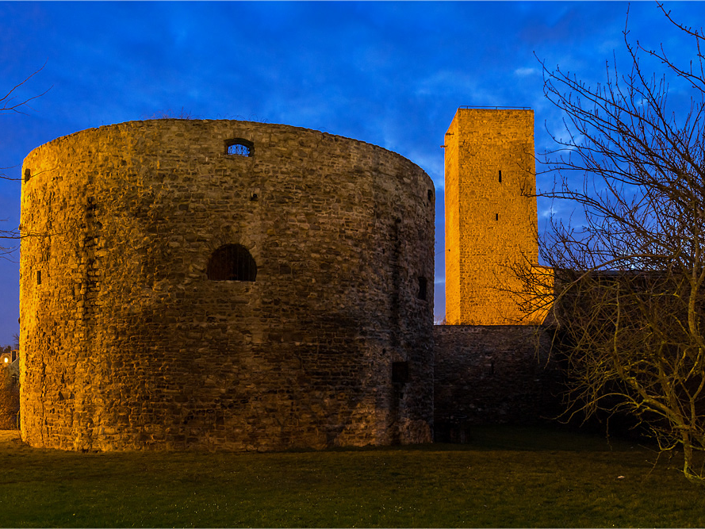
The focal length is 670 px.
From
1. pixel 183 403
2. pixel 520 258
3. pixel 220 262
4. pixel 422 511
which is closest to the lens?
pixel 422 511

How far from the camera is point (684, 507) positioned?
7.70 meters

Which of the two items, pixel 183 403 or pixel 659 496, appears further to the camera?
pixel 183 403

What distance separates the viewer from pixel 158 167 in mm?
12132

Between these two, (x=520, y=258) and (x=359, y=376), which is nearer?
(x=359, y=376)

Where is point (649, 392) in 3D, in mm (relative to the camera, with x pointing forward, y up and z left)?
(10819, -2090, -4869)

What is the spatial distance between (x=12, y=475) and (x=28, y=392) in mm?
3959

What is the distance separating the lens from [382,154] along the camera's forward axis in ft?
44.4

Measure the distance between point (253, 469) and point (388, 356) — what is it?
4.12 meters

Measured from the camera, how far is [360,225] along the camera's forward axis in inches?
511

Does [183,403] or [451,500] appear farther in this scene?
[183,403]

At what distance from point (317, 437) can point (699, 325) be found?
24.0ft

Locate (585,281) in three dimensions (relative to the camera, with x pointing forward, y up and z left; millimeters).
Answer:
(5507, -139, -1940)

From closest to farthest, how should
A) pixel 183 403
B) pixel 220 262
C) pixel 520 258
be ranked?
pixel 183 403
pixel 220 262
pixel 520 258

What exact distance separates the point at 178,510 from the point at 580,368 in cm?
1042

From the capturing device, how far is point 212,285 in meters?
11.9

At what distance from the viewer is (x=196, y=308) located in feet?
38.8

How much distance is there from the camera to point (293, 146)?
12510mm

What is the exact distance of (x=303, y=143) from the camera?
1259cm

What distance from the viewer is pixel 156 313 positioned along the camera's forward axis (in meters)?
11.9

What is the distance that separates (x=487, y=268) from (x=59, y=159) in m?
20.6

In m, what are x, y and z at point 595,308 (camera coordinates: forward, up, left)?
(5.31, -0.36, -1.95)

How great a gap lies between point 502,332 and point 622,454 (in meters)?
8.06
